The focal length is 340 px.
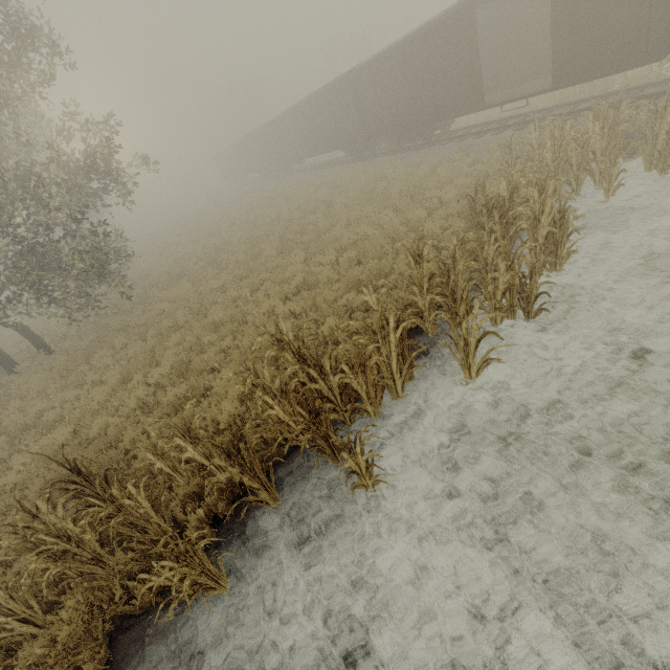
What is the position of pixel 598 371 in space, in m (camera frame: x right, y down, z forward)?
(3.83, 0.53, 4.88)

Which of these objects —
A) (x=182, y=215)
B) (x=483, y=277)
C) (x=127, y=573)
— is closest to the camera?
(x=127, y=573)

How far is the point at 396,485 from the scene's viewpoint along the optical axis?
4520 mm

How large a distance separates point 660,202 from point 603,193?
1388 millimetres

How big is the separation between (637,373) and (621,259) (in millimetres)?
3092

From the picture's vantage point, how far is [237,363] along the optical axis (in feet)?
24.0

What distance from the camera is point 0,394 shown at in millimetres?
12172

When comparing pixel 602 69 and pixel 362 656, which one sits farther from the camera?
pixel 602 69

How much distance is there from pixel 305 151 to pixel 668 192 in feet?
83.2

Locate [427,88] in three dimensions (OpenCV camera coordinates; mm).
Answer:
(4345, -11562, 15711)

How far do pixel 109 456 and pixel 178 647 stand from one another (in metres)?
3.73

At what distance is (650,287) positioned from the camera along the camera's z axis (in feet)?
18.9

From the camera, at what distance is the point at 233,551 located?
452 centimetres

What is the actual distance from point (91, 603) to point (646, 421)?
740 cm

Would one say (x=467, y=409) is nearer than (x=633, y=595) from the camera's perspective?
No

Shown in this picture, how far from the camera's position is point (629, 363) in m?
4.79

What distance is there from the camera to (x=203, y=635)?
12.6 ft

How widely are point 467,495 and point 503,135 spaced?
15.6 meters

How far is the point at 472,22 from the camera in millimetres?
12664

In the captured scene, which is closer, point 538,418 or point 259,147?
point 538,418

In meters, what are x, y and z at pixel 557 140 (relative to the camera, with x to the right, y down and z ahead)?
(6.23, -5.43, 9.38)

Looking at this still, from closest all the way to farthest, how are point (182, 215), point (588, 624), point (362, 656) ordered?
point (588, 624) → point (362, 656) → point (182, 215)
